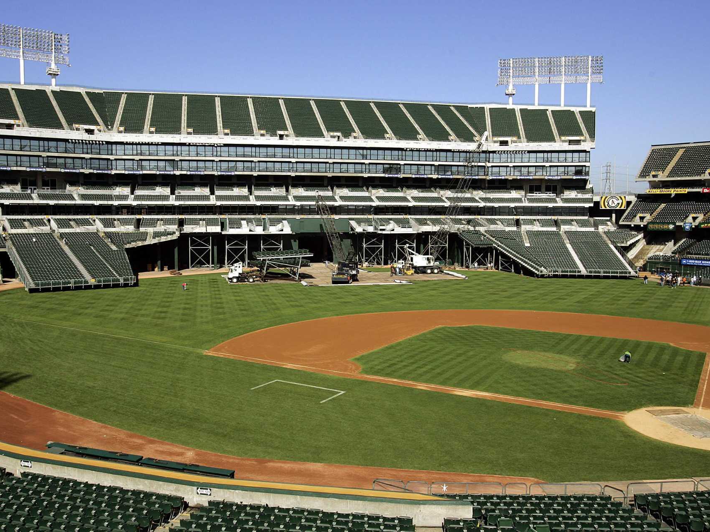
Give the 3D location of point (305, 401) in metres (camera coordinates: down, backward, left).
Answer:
(6.66, -29.76, 2.45)

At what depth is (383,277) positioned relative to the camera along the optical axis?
7623 cm

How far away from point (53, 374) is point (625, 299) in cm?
5185

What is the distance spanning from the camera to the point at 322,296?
61.6m

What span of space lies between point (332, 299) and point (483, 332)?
746 inches

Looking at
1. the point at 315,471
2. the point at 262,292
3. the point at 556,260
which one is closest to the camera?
the point at 315,471

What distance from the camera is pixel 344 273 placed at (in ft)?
233

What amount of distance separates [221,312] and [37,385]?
21339 millimetres

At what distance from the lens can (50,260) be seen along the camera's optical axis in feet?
209

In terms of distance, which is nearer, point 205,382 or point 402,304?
point 205,382

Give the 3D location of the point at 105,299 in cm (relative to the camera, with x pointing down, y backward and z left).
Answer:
(312, -5520, 2288)

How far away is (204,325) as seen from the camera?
46306 mm

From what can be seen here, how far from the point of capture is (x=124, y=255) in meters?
69.5

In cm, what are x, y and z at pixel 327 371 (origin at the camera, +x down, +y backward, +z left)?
(613, -3538, 162)

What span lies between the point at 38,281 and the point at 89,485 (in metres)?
46.4

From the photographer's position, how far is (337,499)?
1755cm

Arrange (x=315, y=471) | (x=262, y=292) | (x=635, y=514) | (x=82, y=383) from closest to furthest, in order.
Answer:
(x=635, y=514) < (x=315, y=471) < (x=82, y=383) < (x=262, y=292)

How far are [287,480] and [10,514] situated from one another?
862cm

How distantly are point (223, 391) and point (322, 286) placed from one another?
37783 mm

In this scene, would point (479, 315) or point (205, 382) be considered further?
point (479, 315)

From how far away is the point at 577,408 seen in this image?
2914cm

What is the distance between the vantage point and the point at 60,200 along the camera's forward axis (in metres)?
77.6
